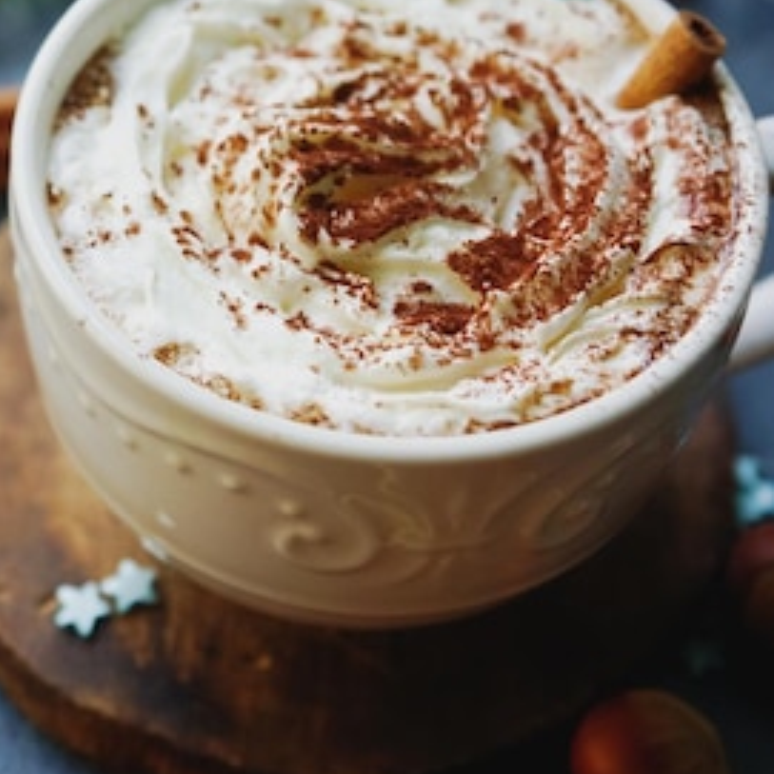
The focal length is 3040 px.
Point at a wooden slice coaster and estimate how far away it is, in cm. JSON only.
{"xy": [249, 664], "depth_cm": 42.9}
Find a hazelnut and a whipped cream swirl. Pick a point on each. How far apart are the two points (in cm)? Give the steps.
Hazelnut: at (649, 761), depth ≈ 41.3 cm
Whipped cream swirl: at (387, 187), depth ≈ 41.5 cm
Difference in the image plane ≈ 8.6 cm
Depth difference = 41.5 − 41.3 = 0.2 cm
Straight-line distance = √(difference in the image plane² + depth difference²) = √(8.6² + 0.2²) = 8.6 cm
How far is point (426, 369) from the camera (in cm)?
38.9
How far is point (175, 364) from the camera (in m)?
0.39
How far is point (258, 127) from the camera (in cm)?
41.5
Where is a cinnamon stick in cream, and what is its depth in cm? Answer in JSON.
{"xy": [675, 61], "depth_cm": 41.3}
